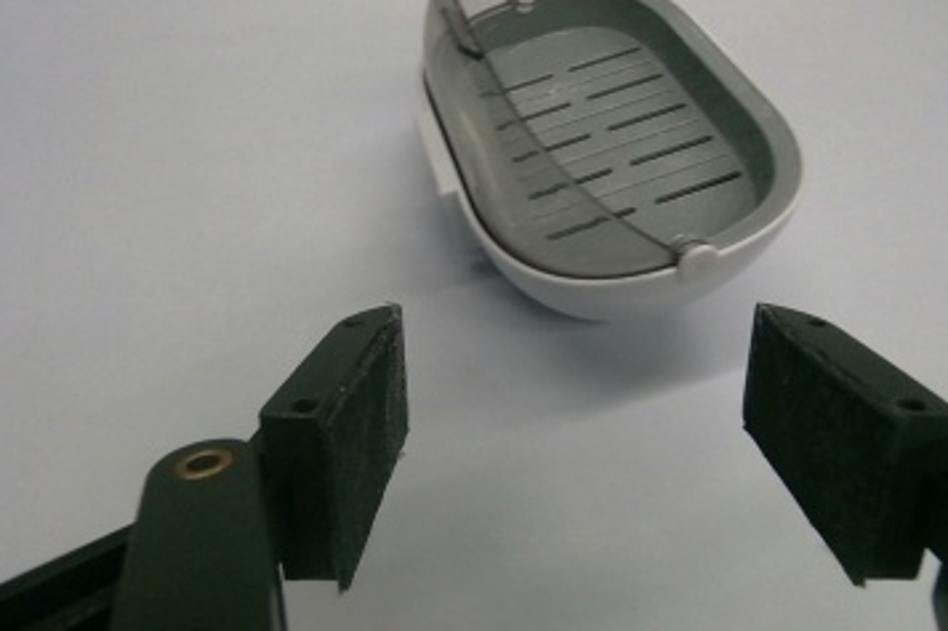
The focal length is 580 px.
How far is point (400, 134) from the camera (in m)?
0.22
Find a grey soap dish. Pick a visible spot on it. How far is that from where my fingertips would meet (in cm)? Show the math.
Where the fingertips would meet: at (569, 344), depth ~ 11.2 cm
Grey soap dish: at (613, 150), depth ~ 17.0 cm
Forward = object depth - fingertip depth = 17.0 - 11.2 = 5.8 cm
Right of the fingertips ~ 1.9 cm
Down from the fingertips ~ -5.4 cm
Distance = sqrt(forward**2 + right**2 + down**2) = sqrt(5.8**2 + 1.9**2 + (-5.4)**2) = 8.1 cm
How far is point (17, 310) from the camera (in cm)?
15.2
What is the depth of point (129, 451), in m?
0.13
